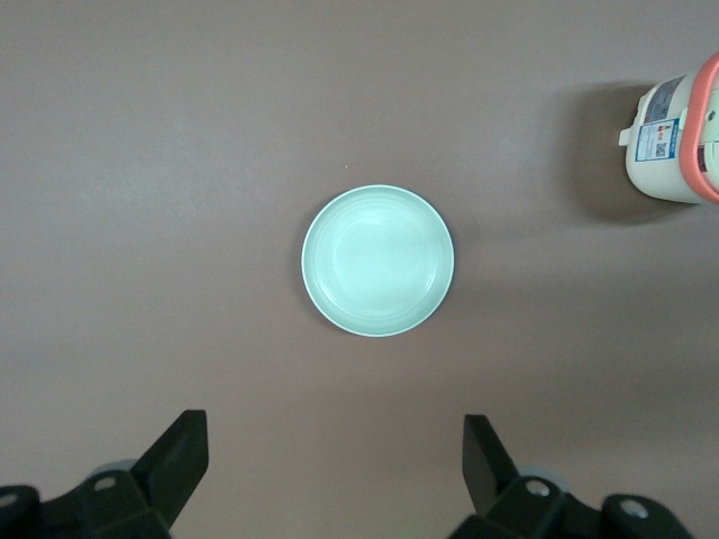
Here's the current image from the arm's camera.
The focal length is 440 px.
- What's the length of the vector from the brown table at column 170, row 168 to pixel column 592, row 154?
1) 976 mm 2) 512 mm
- 2) 512 mm
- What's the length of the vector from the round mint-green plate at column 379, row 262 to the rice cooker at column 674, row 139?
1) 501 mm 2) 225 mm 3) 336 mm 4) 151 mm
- 3) 336 mm
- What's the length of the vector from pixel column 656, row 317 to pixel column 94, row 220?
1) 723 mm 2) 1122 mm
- 1) 723 mm
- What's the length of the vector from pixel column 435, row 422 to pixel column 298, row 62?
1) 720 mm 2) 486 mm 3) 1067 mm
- 2) 486 mm
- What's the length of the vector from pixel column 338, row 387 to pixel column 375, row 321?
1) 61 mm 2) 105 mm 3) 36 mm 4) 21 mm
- 2) 105 mm
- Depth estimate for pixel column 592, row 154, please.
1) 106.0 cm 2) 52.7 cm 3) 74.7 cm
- 2) 52.7 cm
